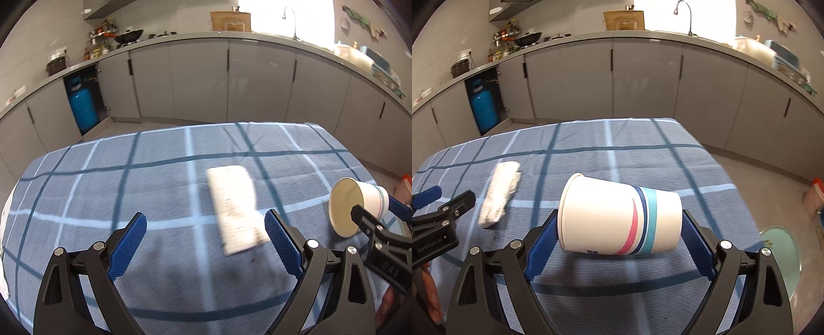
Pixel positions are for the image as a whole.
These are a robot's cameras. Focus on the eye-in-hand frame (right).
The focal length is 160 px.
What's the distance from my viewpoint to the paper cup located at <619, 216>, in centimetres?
Approx. 10 centimetres
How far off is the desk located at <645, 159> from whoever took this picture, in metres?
Approx. 0.25 metres
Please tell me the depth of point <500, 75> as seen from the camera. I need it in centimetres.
Approx. 114 centimetres
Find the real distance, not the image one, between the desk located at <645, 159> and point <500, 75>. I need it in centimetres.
Approx. 181 centimetres
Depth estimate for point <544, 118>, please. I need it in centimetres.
Approx. 135 centimetres
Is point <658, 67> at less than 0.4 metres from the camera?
No
